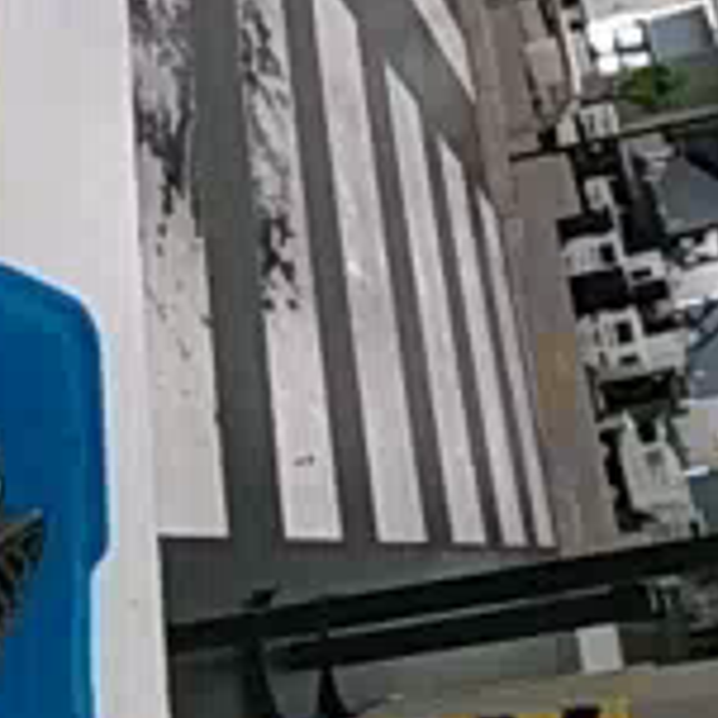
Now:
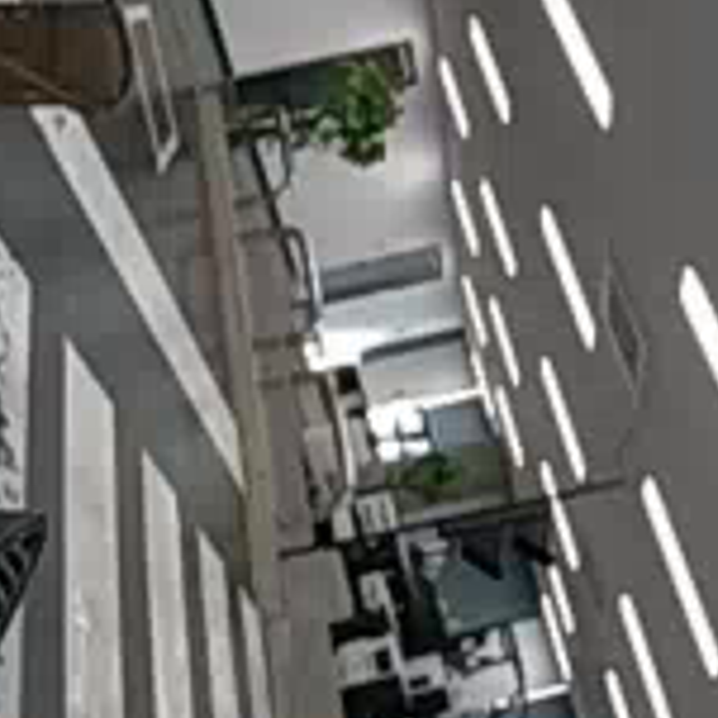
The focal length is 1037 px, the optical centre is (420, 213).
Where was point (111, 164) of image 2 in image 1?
out of view
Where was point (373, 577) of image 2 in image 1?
[596, 181]
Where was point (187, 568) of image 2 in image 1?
[431, 168]
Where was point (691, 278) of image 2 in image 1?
out of view
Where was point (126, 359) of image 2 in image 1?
out of view
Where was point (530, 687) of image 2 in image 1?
out of view
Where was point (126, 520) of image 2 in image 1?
[376, 124]
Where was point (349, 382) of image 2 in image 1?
out of view
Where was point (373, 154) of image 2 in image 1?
out of view
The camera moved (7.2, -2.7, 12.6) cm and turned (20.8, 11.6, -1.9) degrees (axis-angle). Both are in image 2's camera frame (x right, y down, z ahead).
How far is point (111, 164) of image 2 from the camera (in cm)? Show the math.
Same point in image 1: out of view, so can't triangulate
Depth ≈ 537.2 cm
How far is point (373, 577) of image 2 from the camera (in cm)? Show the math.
Same point in image 1: (596, 181)
Lens distortion: small
Without the rotation = (596, 181) rotated by (-20.8, -11.6, 1.9) degrees = (381, 572)
Shift in x = 381 - 373 = 8 px, too small to triangulate
Depth ≈ 966.7 cm
